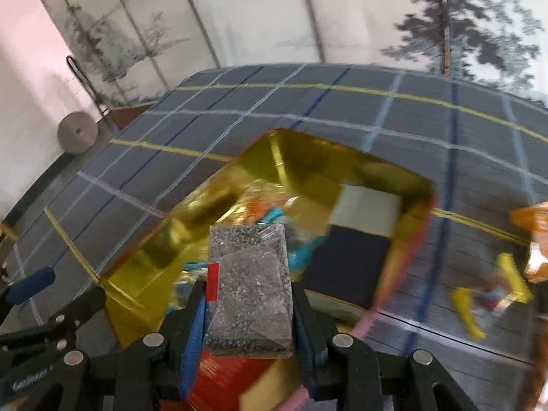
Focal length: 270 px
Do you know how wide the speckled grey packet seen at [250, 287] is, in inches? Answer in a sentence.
The breadth of the speckled grey packet seen at [250, 287] is about 1.3 inches.

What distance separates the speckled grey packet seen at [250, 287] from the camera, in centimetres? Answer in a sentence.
The range from the camera to the speckled grey packet seen at [250, 287] is 10.6 centimetres.

